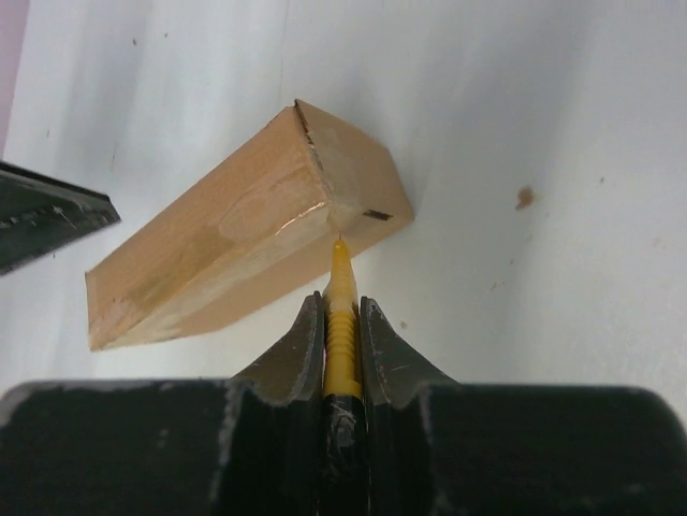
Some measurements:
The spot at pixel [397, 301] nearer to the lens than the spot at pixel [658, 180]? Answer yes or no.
No
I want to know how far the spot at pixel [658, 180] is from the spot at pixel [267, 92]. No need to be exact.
I get 253 mm.
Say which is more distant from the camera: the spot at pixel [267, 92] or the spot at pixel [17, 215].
The spot at pixel [267, 92], it's more distant.
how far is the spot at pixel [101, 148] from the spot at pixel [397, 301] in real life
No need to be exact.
About 355 mm apart.
